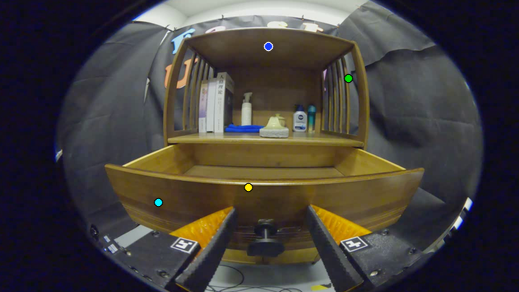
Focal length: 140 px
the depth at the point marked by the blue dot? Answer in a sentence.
The depth of the point marked by the blue dot is 40.9 cm.
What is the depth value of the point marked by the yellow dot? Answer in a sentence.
The z-distance from the camera to the point marked by the yellow dot is 13.1 cm.
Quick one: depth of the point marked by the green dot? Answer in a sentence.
The scene depth at the point marked by the green dot is 37.0 cm.
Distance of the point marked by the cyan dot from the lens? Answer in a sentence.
The distance from the camera to the point marked by the cyan dot comes out to 14.2 cm.
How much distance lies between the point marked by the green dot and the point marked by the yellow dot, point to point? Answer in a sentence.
Measured in 3D, the distance from the point marked by the green dot to the point marked by the yellow dot is 49.8 cm.
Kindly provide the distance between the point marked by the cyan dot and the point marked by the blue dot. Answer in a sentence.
Taking depth into account, the point marked by the cyan dot and the point marked by the blue dot are 59.5 cm apart.
